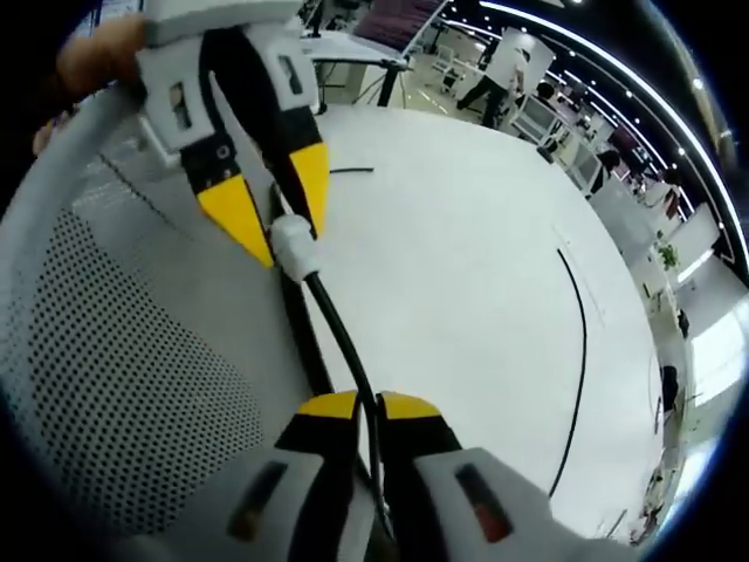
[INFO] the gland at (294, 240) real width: 1.9 cm
